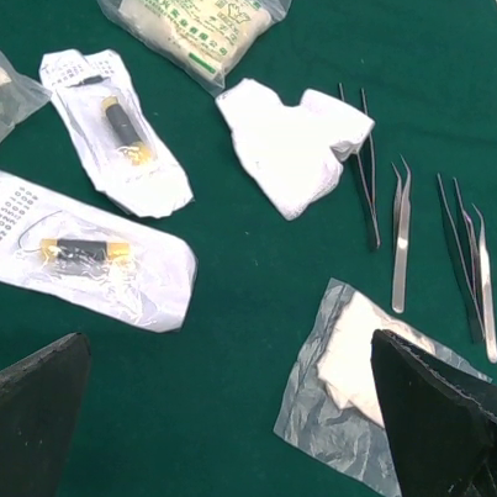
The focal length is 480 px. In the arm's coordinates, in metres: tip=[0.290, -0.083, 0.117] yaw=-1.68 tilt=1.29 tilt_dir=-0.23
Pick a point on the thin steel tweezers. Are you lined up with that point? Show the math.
Thin steel tweezers: pixel (400, 237)
Where the gripper would land if lowered straight down: (159, 389)
Error right in the image: about 0.160 m
Error up in the image: about 0.112 m
Image right, in the arm's axes = (cos(yaw), sin(yaw)) = (cos(-1.68), sin(-1.68)) = (-0.109, -0.994)
Image up, in the arm's axes = (-sin(yaw), cos(yaw)) = (0.994, -0.109)
Move = error right * image right + error up * image up = 0.160 * (-0.109, -0.994) + 0.112 * (0.994, -0.109) = (0.094, -0.171) m
New position = tip + move = (0.290, -0.083) + (0.094, -0.171) = (0.384, -0.254) m
Distance to move = sqrt(0.094^2 + (-0.171)^2) = 0.195 m
Lined up (within 0.02 m)? 0.195 >= 0.02, so no
